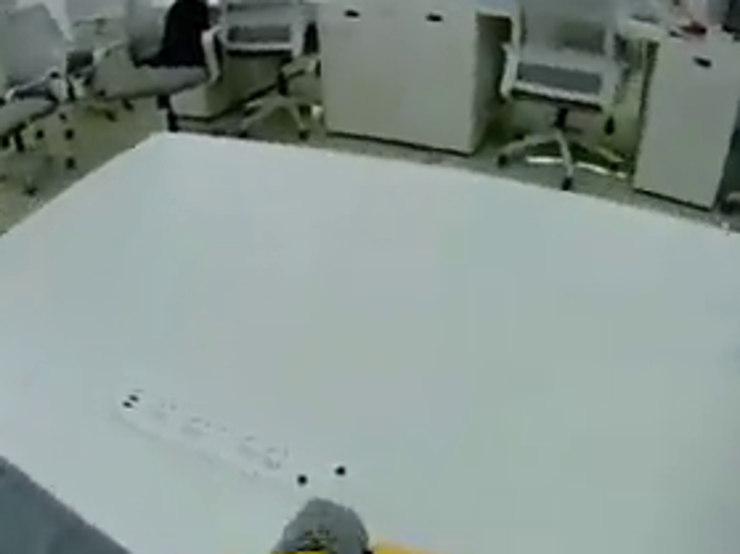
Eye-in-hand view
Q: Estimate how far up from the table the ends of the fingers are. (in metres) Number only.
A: 0.283
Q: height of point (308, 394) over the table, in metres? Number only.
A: 0.000
